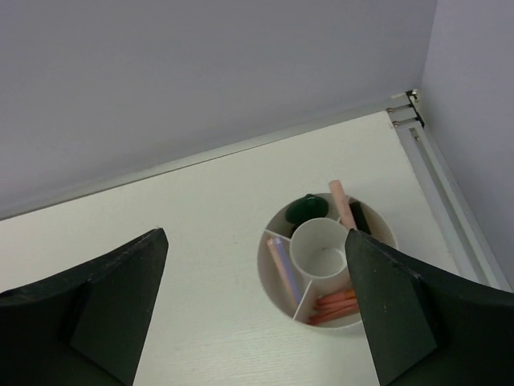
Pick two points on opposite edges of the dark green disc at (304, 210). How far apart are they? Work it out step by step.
Real size ≈ 5.3 cm
Edge pixels: (285, 219), (326, 201)
Apparent size = √((326 - 285)² + (219 - 201)²) = 45 px
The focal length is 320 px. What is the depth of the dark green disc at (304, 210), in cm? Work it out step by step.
Distance = focal length · real size / apparent size = 320 · 5.3 / 45 = 37.7 cm
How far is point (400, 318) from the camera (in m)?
0.091
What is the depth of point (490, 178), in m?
0.374
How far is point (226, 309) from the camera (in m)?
0.428
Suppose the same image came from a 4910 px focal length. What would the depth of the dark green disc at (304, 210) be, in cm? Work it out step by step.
Distance = focal length · real size / apparent size = 4910 · 5.3 / 45 = 578.3 cm
